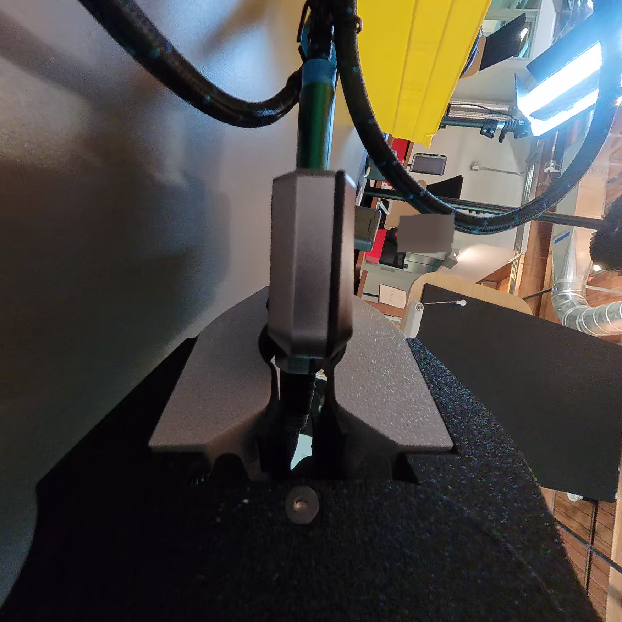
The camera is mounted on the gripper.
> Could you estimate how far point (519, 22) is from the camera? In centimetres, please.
196.4 centimetres
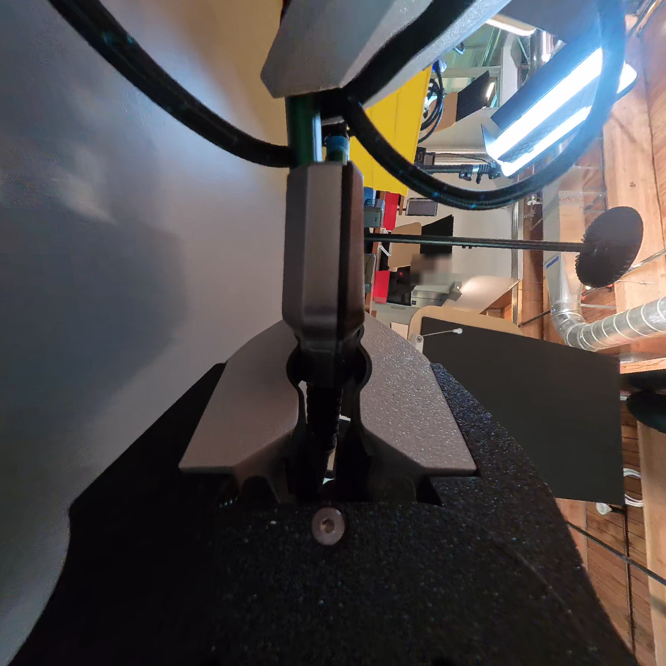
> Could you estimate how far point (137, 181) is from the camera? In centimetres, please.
9.7 centimetres
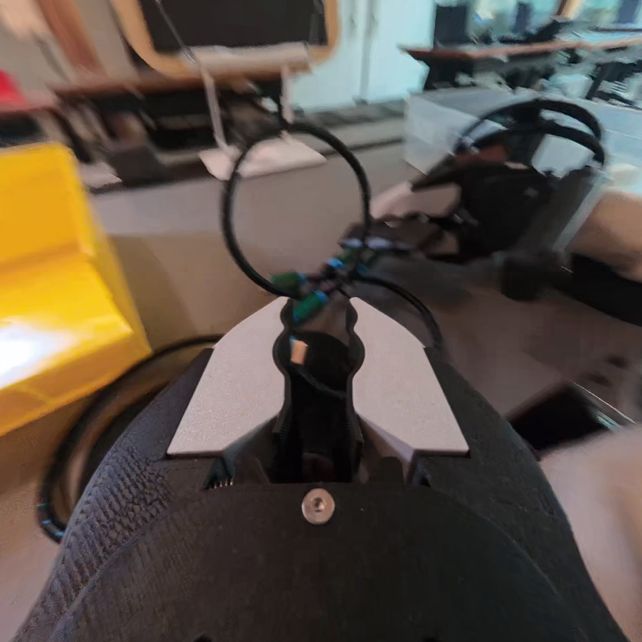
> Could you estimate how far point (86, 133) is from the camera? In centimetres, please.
298.3 centimetres
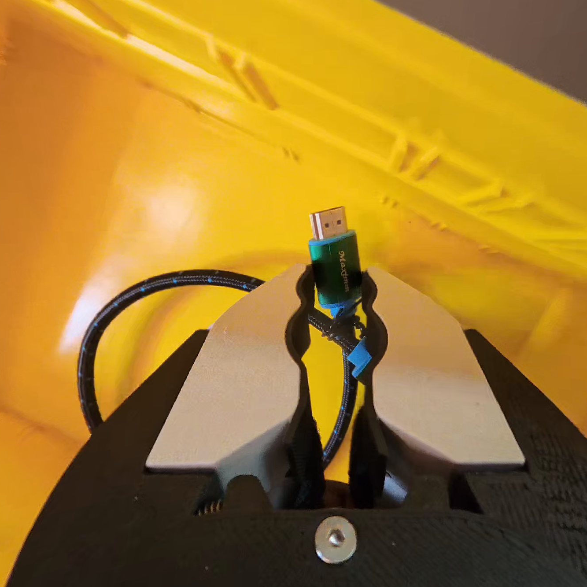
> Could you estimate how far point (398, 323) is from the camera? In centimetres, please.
9.4 centimetres
